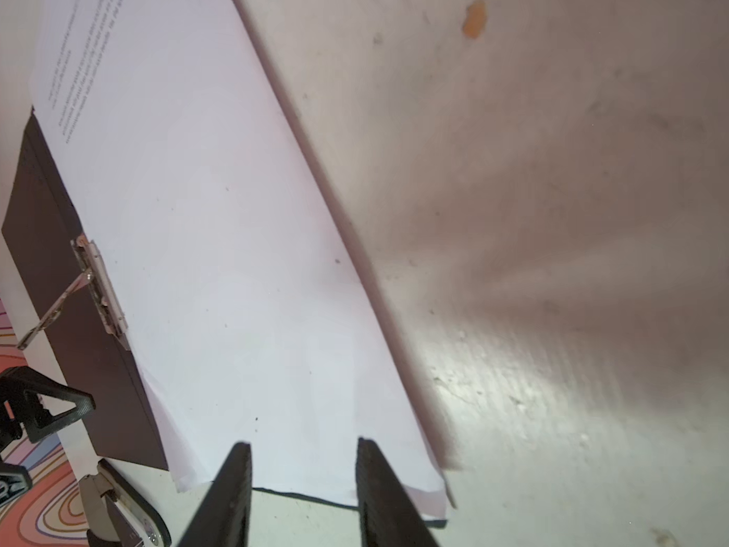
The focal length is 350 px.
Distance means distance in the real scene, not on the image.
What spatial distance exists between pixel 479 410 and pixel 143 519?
0.416 metres

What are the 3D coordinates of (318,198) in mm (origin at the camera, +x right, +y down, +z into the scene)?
(-18, -26, 129)

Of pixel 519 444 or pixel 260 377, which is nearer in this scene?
pixel 519 444

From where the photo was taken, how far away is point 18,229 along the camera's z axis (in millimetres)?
345

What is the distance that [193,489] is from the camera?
271 millimetres

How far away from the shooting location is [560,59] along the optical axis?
3.46 inches

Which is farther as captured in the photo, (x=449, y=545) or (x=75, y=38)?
(x=75, y=38)

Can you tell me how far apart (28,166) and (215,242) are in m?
0.280

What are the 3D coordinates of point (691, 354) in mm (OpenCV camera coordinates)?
(73, 17, 95)

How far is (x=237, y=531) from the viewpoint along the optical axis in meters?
0.073

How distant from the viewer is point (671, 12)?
0.079 m

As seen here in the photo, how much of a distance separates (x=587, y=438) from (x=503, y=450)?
0.081 ft

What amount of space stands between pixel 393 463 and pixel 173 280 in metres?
0.149

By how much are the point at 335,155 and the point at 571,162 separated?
0.219 feet

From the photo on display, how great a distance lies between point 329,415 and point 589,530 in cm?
9.1

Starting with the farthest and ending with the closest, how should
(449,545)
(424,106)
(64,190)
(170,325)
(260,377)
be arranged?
(64,190), (170,325), (260,377), (449,545), (424,106)

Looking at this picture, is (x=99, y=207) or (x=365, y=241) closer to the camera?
(x=365, y=241)

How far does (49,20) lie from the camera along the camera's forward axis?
0.186 metres

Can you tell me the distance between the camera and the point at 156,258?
0.196m

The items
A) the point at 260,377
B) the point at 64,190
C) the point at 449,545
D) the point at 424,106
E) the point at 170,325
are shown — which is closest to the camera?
the point at 424,106

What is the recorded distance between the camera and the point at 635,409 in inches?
4.10

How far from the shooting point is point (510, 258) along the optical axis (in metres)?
0.106

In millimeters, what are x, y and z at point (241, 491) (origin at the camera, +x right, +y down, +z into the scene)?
(-27, 45, 75)
